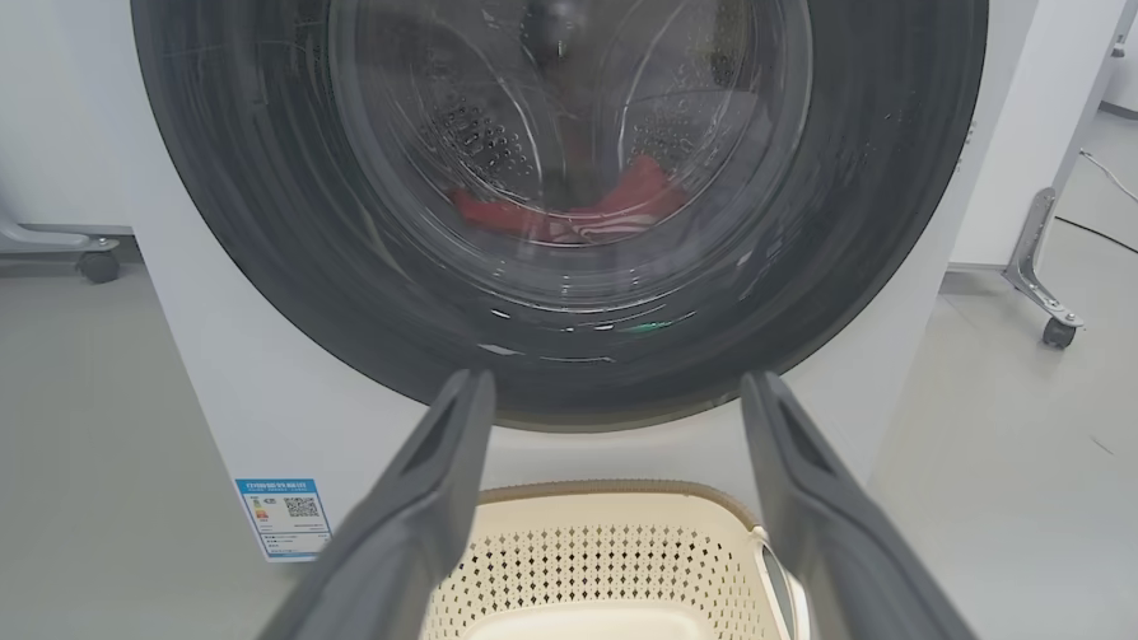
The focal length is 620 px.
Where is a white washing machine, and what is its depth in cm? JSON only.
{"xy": [530, 89], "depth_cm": 41.5}
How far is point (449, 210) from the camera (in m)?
0.44
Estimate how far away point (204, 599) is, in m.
0.54
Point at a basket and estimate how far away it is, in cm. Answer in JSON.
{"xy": [614, 636], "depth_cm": 53.3}
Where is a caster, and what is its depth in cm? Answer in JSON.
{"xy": [99, 267], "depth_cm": 94.6}
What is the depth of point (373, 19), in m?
0.35
